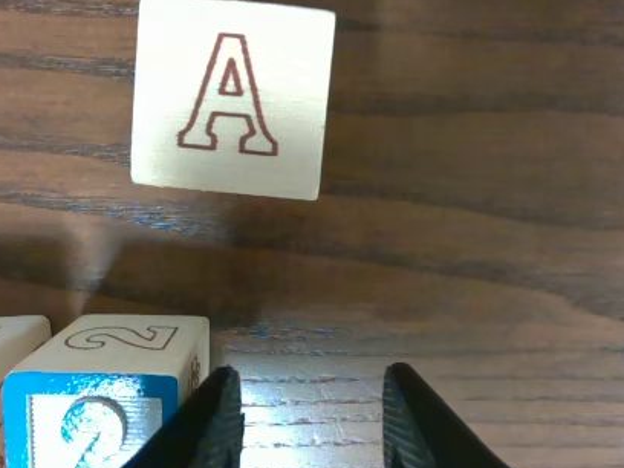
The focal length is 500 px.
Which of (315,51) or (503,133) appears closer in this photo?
(315,51)

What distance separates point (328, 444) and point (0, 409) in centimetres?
6.9

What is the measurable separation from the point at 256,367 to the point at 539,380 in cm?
6.6

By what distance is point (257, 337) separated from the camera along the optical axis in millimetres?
113

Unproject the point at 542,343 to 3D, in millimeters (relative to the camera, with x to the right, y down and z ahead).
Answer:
(53, 25, 115)

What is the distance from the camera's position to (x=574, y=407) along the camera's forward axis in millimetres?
118

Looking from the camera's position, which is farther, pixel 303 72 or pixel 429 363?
pixel 429 363

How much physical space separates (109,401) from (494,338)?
82 millimetres

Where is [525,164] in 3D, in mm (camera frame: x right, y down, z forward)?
(47, -15, 108)

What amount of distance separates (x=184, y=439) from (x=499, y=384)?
0.258 ft

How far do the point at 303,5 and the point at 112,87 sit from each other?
4.4cm

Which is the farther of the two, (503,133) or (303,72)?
(503,133)

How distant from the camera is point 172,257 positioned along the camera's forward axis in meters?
0.109

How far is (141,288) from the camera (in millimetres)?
110

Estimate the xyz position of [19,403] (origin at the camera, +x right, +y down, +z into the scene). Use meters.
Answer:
(-0.049, 0.028, 0.082)

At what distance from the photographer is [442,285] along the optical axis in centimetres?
11.2

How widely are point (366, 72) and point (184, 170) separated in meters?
0.048

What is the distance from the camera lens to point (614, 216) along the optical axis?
0.111 metres

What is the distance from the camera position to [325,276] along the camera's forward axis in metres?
0.111

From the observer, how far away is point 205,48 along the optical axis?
74mm

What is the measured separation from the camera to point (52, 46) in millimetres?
102
